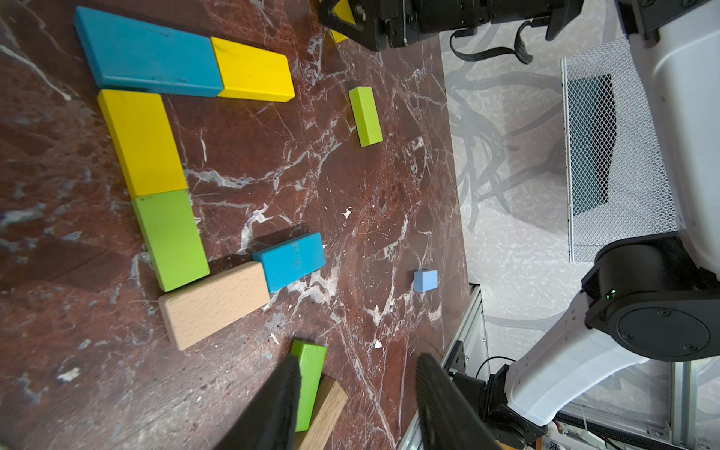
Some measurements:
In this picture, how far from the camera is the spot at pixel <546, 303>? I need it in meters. It's roughly 0.628 meters from the lens.
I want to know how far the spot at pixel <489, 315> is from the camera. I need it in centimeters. I'd estimate 72.4 centimeters.
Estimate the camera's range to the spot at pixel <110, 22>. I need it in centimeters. The depth is 12.4 centimeters.
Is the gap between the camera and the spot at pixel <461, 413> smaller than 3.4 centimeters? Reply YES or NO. NO.
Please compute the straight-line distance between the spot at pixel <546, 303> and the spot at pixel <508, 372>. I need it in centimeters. 33.0 centimeters
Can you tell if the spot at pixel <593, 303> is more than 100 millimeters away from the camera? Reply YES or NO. YES.
